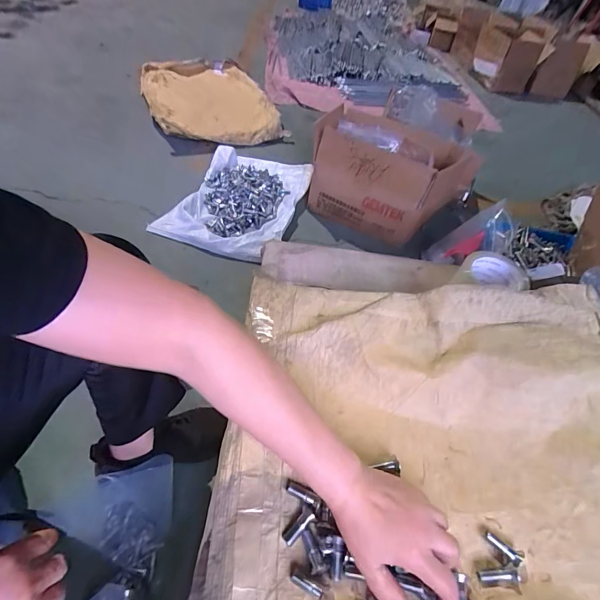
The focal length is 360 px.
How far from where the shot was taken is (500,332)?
0.50m

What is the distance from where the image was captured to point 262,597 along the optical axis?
12.34 inches

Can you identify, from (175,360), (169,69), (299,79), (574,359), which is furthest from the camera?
(299,79)

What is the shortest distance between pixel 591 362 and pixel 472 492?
0.23 m

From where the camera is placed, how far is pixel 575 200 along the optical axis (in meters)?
1.37

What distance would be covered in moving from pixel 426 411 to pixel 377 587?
193mm

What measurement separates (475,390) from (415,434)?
9.6cm

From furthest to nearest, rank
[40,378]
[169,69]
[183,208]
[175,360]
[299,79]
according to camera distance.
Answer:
[299,79] → [169,69] → [183,208] → [40,378] → [175,360]

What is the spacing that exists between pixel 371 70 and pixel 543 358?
2143mm

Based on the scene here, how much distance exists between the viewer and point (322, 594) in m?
0.32

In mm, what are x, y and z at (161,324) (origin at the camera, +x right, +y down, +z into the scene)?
(-95, 17, 249)

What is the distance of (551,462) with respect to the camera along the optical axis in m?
0.42

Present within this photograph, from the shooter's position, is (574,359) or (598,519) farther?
(574,359)

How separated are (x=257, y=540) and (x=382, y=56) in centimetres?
275.9

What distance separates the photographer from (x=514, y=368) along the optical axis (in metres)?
0.46

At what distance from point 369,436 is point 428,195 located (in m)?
0.82

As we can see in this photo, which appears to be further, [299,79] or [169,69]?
[299,79]

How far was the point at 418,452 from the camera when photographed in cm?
42.3

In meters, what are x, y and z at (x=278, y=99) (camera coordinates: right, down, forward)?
(-0.113, -1.029, 1.872)

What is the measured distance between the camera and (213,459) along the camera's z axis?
2.173 feet

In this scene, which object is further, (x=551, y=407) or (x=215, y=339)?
(x=551, y=407)

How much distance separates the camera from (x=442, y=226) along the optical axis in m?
1.39

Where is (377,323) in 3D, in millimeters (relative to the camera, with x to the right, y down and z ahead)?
(104, 31, 486)
